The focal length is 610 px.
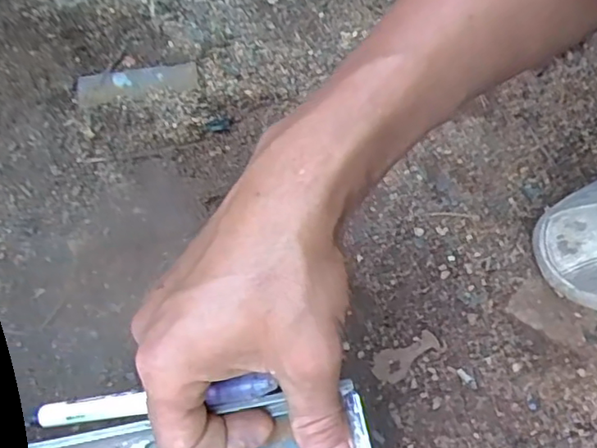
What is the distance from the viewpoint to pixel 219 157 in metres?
0.466

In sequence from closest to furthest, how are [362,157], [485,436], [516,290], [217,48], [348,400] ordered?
[362,157] → [348,400] → [485,436] → [516,290] → [217,48]

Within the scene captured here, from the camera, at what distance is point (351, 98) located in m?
0.243

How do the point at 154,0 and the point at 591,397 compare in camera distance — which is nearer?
the point at 591,397

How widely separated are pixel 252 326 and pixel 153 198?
243 mm

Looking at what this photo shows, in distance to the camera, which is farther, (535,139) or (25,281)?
(535,139)

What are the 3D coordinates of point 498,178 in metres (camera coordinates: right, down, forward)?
(0.149, -0.034, 0.452)

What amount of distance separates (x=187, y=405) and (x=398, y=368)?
0.593 feet

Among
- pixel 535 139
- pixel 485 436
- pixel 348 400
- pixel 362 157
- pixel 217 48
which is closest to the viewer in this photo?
pixel 362 157

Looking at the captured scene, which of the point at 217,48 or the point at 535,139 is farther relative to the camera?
the point at 217,48

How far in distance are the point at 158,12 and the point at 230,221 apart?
391mm

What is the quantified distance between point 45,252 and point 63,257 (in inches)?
0.60

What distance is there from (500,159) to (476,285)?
0.111m

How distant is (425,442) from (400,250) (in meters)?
0.130

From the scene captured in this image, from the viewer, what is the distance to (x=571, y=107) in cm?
49.3

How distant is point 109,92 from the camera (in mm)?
506

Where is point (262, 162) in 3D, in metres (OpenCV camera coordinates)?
(-0.014, -0.025, 0.247)

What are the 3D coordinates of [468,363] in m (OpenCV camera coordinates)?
(0.107, 0.088, 0.381)

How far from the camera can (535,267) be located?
0.412 metres

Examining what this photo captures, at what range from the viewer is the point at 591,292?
384mm

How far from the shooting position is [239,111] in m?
0.491

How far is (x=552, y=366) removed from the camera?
0.381 meters

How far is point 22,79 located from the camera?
515mm
